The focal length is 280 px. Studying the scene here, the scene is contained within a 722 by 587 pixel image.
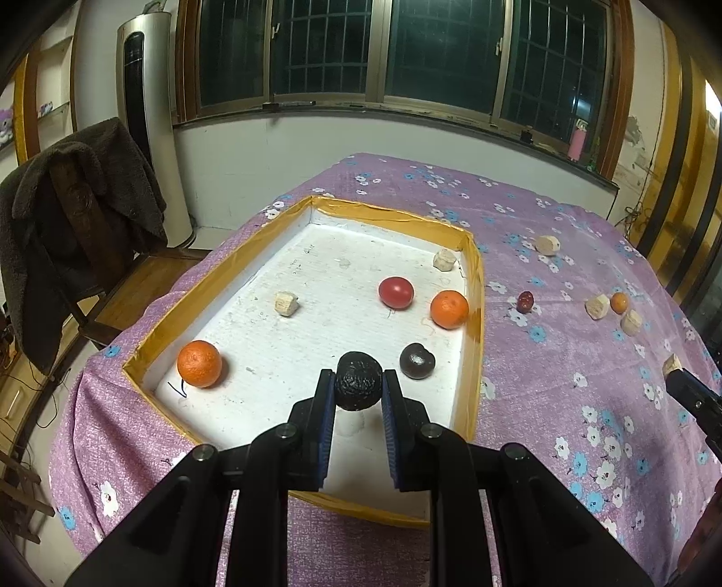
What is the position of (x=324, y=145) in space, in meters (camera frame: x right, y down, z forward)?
(-0.172, -0.815, 1.248)

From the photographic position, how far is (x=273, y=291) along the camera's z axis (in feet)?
0.85

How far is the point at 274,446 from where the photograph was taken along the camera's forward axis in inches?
2.64

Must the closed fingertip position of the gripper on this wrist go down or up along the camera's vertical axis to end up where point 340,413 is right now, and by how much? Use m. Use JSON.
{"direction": "down", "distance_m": 0.038}

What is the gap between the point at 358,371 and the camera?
0.11m

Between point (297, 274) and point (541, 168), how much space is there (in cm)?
133.9

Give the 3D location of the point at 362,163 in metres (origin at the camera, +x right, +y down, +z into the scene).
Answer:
(0.010, -0.333, 0.595)

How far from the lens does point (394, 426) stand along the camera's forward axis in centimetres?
8.1

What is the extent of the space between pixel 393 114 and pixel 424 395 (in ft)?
4.27

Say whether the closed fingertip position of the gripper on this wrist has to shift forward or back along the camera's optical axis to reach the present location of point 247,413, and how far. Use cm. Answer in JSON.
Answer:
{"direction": "forward", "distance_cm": 3.9}

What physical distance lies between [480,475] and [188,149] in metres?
2.07

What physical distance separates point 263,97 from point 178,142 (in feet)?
2.31

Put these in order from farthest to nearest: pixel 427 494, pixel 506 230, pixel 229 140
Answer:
pixel 229 140 → pixel 506 230 → pixel 427 494

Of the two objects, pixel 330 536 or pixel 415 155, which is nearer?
pixel 330 536

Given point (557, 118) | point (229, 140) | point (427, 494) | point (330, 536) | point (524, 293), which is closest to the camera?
point (330, 536)

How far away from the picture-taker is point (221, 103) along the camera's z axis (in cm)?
124.0

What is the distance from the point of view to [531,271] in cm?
32.3

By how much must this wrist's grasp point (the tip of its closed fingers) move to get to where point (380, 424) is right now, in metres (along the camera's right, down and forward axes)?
(0.015, 0.045, 0.043)

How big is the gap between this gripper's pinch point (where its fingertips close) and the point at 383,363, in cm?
8.4

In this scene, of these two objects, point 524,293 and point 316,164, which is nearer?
point 524,293

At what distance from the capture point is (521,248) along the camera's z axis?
0.37 m

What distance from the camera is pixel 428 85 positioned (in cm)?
103.7

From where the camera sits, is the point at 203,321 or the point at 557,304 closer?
the point at 203,321

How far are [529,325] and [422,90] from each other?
4.484 ft

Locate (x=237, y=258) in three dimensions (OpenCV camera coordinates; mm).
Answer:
(-114, -44, 244)

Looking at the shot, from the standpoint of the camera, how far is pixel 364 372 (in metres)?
0.11

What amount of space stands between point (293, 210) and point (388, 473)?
0.29 m
